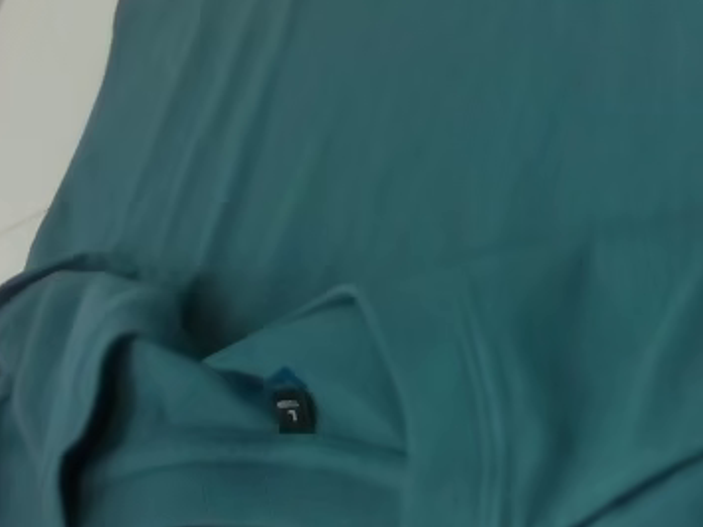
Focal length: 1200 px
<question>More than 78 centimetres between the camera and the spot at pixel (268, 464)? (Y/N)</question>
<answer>N.</answer>
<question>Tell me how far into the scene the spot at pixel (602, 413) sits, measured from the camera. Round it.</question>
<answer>The depth is 29 centimetres.</answer>
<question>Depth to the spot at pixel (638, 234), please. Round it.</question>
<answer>The spot at pixel (638, 234) sits about 31 centimetres away.</answer>
